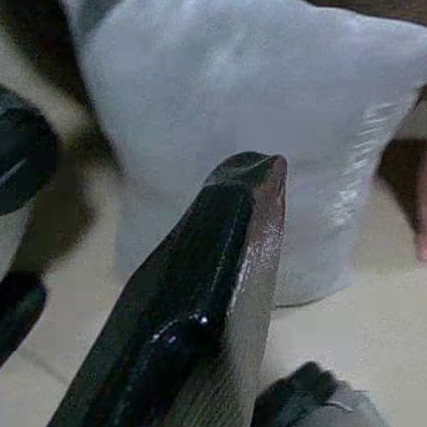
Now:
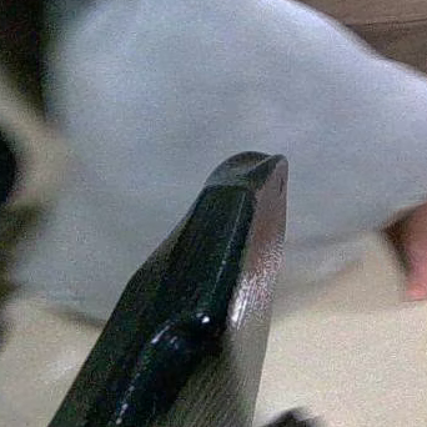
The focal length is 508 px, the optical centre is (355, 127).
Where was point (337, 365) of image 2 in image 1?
[353, 321]
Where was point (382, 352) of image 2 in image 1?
[396, 309]
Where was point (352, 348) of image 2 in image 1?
[367, 306]
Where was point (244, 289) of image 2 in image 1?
on the gripper
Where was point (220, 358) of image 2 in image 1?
on the gripper
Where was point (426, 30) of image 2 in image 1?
out of view
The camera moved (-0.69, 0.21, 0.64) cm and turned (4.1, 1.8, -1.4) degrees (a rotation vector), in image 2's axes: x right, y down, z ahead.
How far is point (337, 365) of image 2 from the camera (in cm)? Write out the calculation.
Match in image 1: (353, 321)
Lens distortion: small
With the camera's turn undone = (353, 321) rotated by (-4.1, -1.8, 1.4) degrees = (331, 364)
Shift in x = 331 - 337 = -6 px, too small to triangulate
Estimated depth ~ 55.1 cm
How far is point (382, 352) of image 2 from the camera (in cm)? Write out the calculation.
Match in image 1: (396, 309)
Lens distortion: small
With the camera's turn undone = (396, 309) rotated by (-4.1, -1.8, 1.4) degrees = (376, 352)
Shift in x = 376 - 382 = -6 px, too small to triangulate
Estimated depth ~ 56.8 cm
